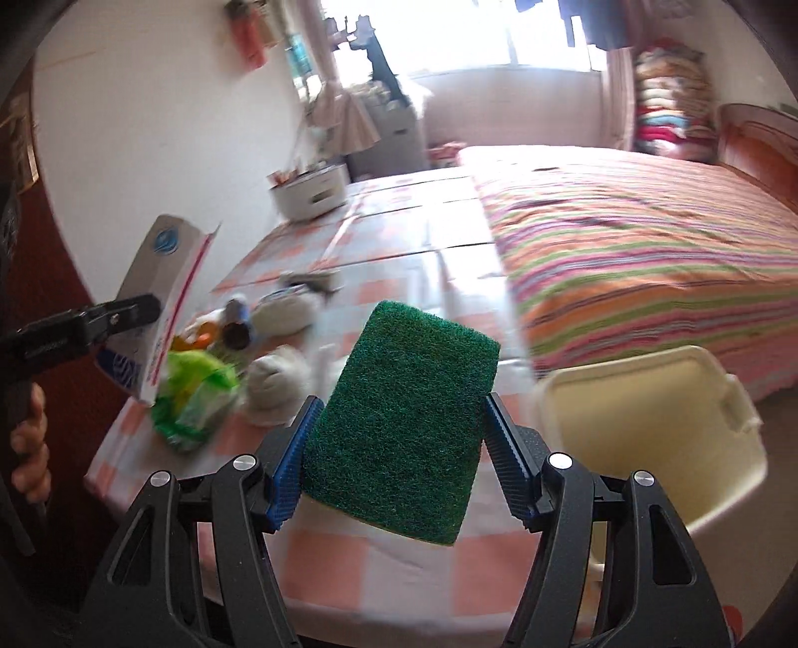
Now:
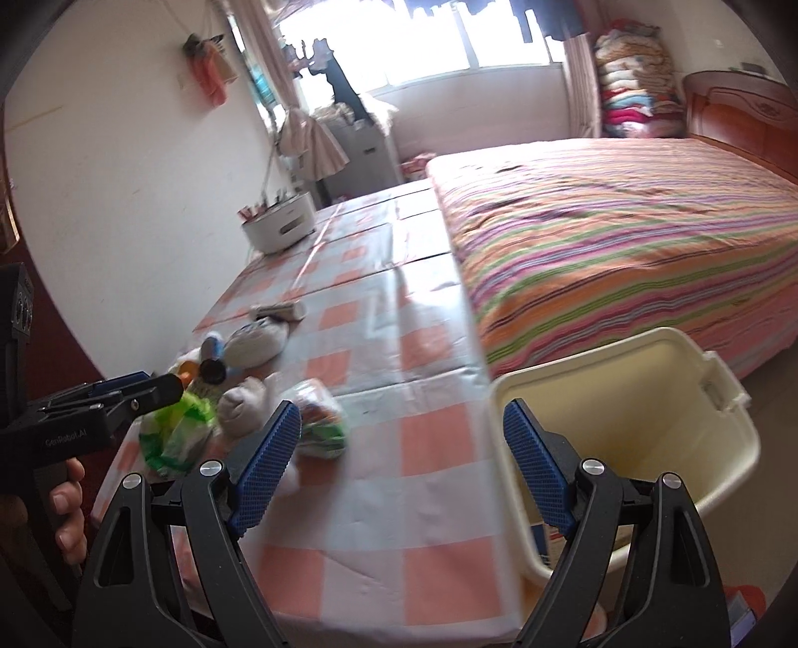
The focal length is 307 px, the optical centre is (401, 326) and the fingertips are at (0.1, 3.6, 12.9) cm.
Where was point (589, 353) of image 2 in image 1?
[627, 360]
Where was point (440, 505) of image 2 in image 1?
[491, 495]
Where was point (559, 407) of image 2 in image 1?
[595, 408]
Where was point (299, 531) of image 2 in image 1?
[340, 516]
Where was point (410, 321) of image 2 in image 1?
[455, 306]
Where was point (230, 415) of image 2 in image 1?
[261, 385]
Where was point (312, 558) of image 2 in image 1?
[354, 546]
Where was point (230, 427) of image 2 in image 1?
[258, 397]
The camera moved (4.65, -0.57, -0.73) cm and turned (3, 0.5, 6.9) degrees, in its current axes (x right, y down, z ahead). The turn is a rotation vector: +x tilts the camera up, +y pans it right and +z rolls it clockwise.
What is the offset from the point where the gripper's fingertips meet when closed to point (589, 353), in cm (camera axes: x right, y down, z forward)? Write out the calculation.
Match in image 1: (627, 360)
Lens distortion: too large to triangulate
Estimated depth ≈ 22.3 cm
Right of the camera ≈ 15.8 cm
Down from the camera ≈ 2.2 cm
From the fingertips = (right, down, depth) - fingertips = (15.8, 2.2, 22.3) - (0.1, 3.6, 12.9) = (15.7, -1.4, 9.4) cm
Would the fingertips close on that exact spot? no
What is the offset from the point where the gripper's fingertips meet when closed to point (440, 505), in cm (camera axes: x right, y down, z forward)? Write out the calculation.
Match in image 1: (491, 495)
Lens distortion: too large to triangulate
Estimated depth ≈ 17.7 cm
Right of the camera ≈ 2.6 cm
Down from the camera ≈ 11.8 cm
From the fingertips = (right, down, depth) - fingertips = (2.6, 11.8, 17.7) - (0.1, 3.6, 12.9) = (2.5, 8.2, 4.8) cm
Would the fingertips close on that exact spot? no
